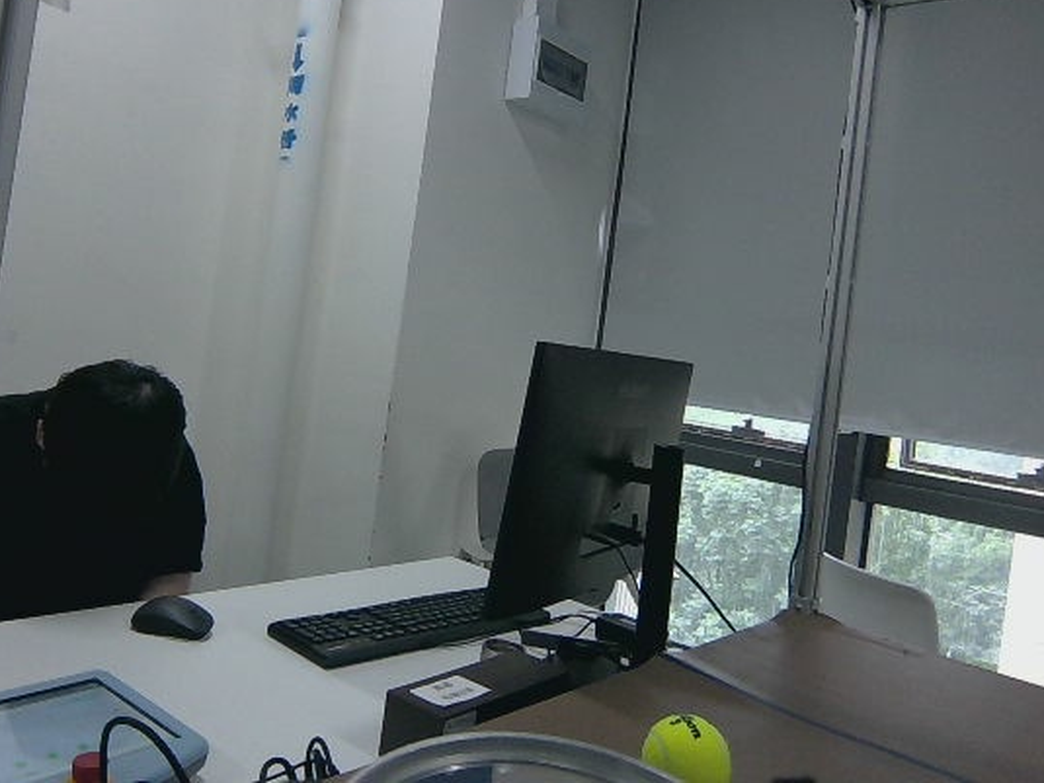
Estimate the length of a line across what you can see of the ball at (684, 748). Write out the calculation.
Physical size ≈ 6.5 cm
Edges: (642, 748), (726, 748)
Size in pixels = 726 - 642 = 84 px
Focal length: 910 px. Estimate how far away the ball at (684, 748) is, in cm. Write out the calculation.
Depth = focal length · physical size / size in pixels = 910 · 6.5 / 84 = 70.4 cm
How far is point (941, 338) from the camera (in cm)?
250.8
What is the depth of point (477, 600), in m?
1.460
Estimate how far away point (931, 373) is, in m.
2.510
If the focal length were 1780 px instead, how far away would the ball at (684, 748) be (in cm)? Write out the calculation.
Depth = focal length · physical size / size in pixels = 1780 · 6.5 / 84 = 137.7 cm
